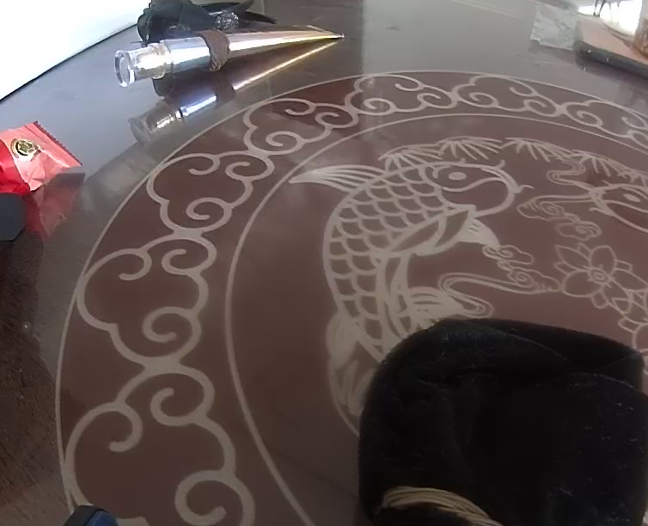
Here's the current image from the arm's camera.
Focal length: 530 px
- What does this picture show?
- A glossy dark brown tabletop with a round pale design of fish, flowers and swirling clouds, with a black fuzzy item, a shiny pointed object and a red wrapped packet on it.
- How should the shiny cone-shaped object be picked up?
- Gently by its middle, away from the pointed tip.
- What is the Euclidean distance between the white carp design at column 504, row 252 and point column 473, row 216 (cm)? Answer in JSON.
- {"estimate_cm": 2.0}
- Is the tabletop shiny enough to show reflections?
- Yes, it shows reflections.
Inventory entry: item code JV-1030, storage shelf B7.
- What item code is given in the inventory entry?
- The item code is JV-1030.
